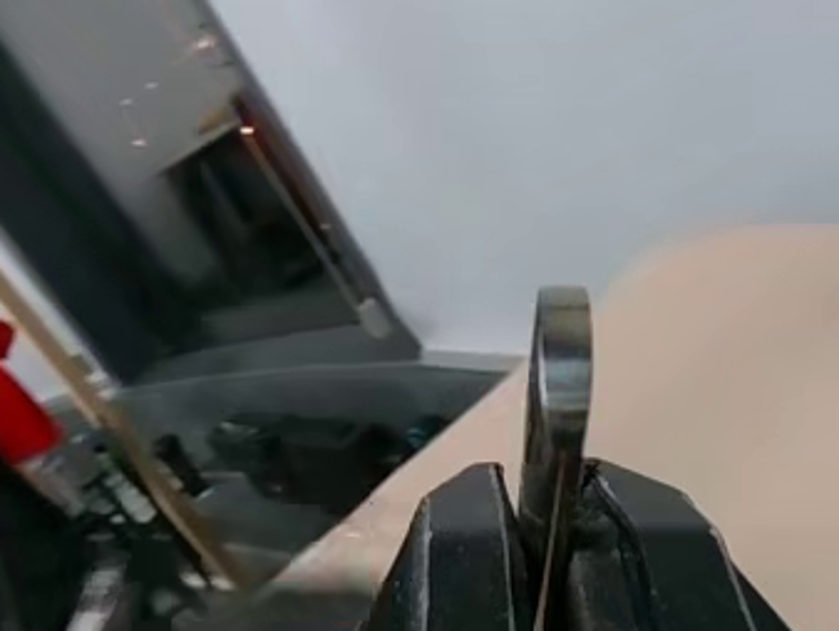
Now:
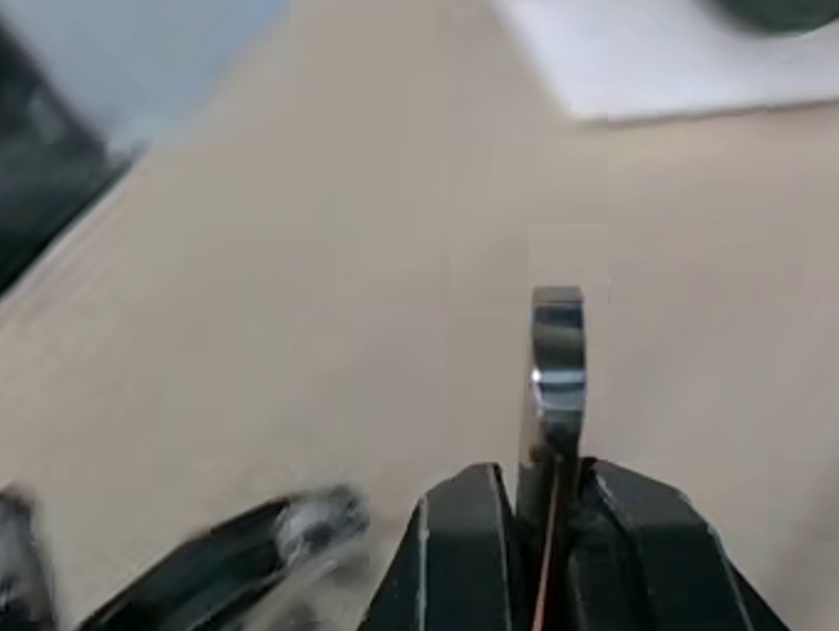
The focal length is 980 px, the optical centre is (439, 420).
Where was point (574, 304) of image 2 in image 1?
moved
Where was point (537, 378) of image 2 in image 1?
moved
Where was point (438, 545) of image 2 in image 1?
on the gripper
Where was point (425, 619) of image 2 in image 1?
on the gripper
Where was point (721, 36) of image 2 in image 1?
out of view
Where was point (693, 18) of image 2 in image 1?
out of view
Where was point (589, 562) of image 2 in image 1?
on the gripper
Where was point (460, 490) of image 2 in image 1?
on the gripper
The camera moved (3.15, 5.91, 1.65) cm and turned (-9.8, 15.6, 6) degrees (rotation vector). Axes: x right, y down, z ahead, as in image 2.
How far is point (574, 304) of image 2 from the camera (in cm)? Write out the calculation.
Match in image 1: it moved, so can't triangulate
Depth by eye ~ 7.5 cm
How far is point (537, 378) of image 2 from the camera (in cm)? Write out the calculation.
Match in image 1: it moved, so can't triangulate
Depth by eye ~ 7.5 cm
